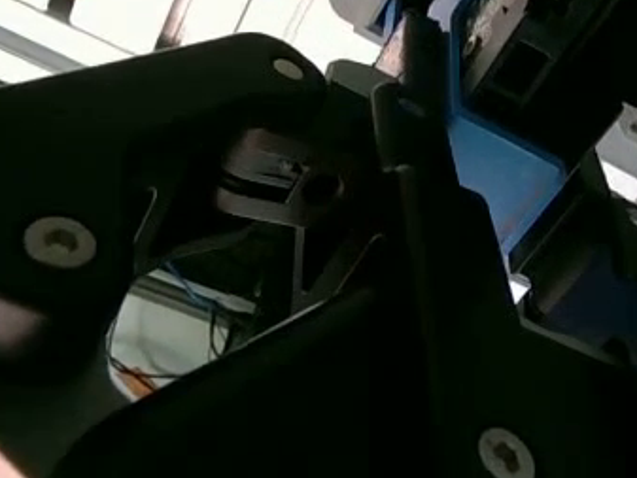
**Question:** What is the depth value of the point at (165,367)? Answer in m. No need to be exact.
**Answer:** 1.46

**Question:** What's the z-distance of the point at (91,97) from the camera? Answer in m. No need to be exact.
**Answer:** 0.09

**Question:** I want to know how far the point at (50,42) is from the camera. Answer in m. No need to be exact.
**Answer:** 0.29

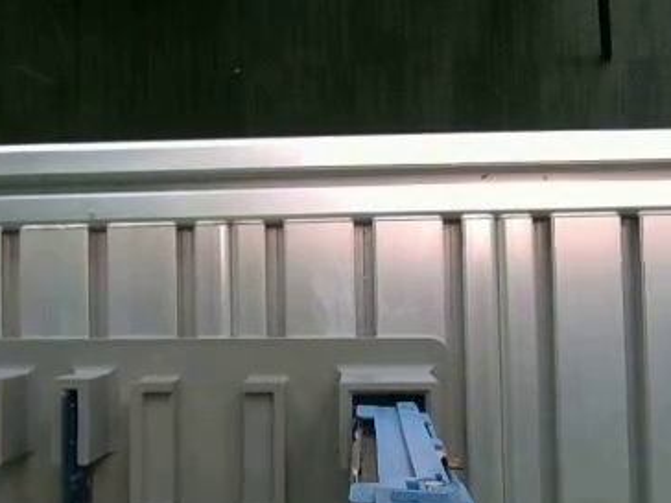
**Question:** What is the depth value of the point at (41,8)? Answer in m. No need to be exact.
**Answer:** 1.19

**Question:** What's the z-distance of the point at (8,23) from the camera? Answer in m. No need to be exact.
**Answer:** 1.19

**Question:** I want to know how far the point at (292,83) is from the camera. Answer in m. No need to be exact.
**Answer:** 1.17

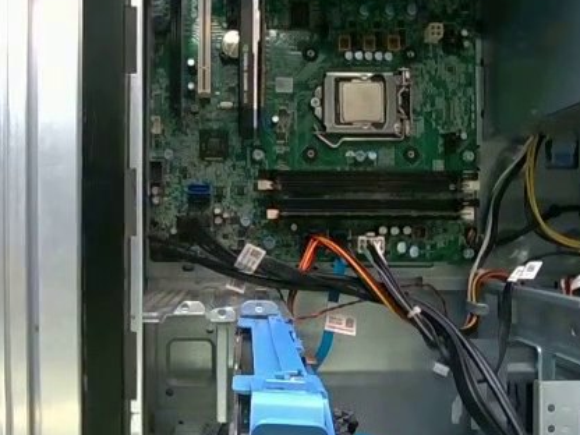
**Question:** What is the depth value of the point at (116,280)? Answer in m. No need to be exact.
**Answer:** 0.24

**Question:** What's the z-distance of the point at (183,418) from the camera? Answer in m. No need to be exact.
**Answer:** 0.41

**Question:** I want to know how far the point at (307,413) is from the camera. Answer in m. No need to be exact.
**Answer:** 0.13

